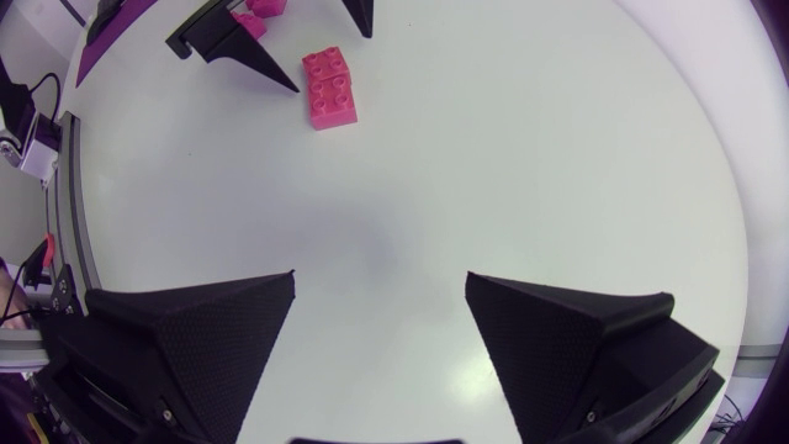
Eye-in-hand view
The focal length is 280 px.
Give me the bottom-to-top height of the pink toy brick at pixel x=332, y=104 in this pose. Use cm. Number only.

2.1

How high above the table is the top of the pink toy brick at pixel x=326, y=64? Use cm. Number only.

2.3

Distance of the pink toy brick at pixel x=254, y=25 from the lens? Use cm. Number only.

21.3

